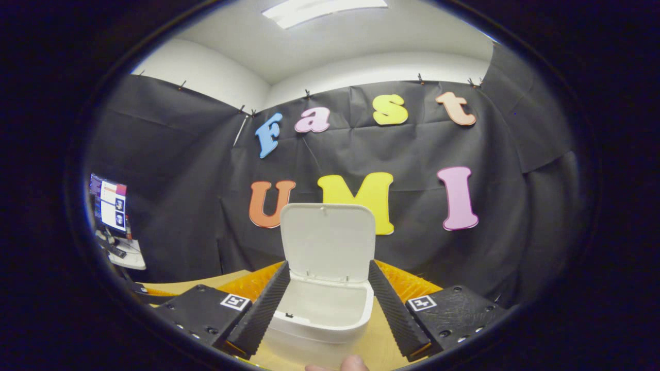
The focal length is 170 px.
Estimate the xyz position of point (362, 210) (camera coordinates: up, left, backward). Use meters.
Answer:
(-0.041, -0.059, -0.303)

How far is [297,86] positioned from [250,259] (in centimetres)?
196.8

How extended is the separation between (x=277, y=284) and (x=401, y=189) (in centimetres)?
63.1

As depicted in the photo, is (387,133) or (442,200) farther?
(387,133)

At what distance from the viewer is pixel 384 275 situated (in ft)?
0.355

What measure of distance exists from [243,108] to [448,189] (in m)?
1.686

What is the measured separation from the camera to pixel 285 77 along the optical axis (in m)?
1.714

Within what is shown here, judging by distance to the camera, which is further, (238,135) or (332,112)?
(238,135)

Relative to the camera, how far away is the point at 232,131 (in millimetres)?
1091

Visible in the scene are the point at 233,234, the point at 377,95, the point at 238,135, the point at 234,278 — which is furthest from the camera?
the point at 238,135

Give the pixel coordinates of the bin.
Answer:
(325,314)

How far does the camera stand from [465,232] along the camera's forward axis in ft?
1.549

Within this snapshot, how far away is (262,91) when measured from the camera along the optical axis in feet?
5.245

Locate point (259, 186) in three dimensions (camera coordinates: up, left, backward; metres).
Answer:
(0.036, 0.427, -0.905)

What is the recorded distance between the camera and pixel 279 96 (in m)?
1.568

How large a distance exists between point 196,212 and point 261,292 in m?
1.117

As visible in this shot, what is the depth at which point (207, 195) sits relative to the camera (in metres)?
0.885

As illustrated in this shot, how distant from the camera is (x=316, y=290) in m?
0.308
